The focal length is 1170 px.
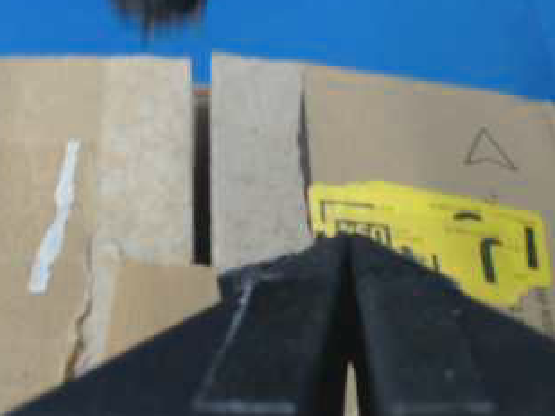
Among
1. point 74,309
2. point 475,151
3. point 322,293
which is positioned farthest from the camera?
point 475,151

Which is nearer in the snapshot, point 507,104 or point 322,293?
point 322,293

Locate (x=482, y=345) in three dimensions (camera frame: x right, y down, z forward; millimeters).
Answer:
(20, 13, 113)

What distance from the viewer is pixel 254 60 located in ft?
1.045

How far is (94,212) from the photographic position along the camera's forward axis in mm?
276

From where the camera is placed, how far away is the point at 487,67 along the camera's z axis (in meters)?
0.517

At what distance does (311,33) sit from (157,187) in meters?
0.250

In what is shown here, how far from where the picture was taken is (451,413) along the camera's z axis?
97mm

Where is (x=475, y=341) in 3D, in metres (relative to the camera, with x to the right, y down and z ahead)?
(0.019, 0.013, 0.114)

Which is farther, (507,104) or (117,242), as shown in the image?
(507,104)

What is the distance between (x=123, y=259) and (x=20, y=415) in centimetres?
17.0

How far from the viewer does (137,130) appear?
11.58 inches

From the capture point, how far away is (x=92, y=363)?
0.249 meters

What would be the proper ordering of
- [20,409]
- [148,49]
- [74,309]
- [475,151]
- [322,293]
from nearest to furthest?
[20,409] < [322,293] < [74,309] < [475,151] < [148,49]

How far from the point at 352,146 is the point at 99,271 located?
0.252ft

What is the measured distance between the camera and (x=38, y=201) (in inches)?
10.92

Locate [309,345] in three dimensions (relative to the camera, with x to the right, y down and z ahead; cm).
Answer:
(0.3, 1.3, 11.0)

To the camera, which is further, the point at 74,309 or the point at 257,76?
the point at 257,76

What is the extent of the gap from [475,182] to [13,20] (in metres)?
0.262

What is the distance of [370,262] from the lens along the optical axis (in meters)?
0.146

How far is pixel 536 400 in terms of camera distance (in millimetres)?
99

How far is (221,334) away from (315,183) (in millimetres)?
177
